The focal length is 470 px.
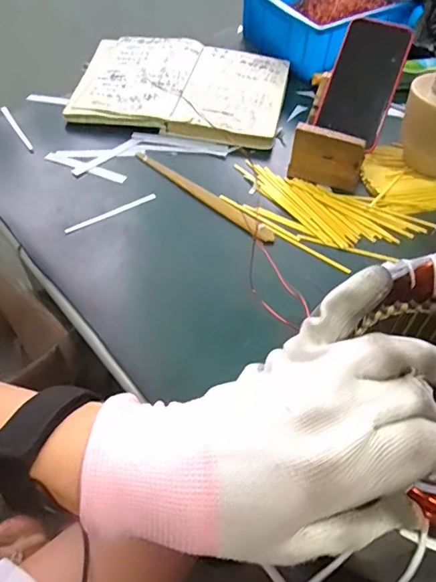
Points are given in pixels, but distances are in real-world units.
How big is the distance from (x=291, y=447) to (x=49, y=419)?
0.347 feet

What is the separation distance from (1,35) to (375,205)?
118.6cm

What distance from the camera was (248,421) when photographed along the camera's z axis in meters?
0.189

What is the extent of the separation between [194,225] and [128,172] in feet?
0.404

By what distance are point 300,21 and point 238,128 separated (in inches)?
8.43

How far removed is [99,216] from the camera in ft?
1.707

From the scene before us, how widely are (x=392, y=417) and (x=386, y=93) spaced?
0.498 m

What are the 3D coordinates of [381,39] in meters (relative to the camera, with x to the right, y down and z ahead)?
(0.197, -0.303, 0.559)

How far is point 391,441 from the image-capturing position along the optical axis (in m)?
0.176

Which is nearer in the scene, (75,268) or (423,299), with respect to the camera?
(423,299)

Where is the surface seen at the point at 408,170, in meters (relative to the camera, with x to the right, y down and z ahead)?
(0.235, -0.148, 0.572)

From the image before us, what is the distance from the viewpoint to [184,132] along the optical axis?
600 millimetres

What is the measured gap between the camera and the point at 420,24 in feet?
2.342

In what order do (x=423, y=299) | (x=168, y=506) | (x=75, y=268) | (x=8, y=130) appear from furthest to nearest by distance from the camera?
(x=8, y=130) → (x=75, y=268) → (x=423, y=299) → (x=168, y=506)

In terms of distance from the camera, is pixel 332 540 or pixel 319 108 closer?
pixel 332 540

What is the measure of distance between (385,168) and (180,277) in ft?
0.965

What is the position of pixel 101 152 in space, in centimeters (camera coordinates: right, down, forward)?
(-14.7, -17.4, 58.4)

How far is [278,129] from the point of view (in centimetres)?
62.4

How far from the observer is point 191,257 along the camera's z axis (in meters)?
0.502

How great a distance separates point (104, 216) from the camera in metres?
0.522

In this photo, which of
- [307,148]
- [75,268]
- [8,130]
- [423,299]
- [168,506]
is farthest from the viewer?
[8,130]

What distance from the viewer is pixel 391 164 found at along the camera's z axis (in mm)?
582

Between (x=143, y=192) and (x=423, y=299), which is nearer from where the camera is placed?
(x=423, y=299)
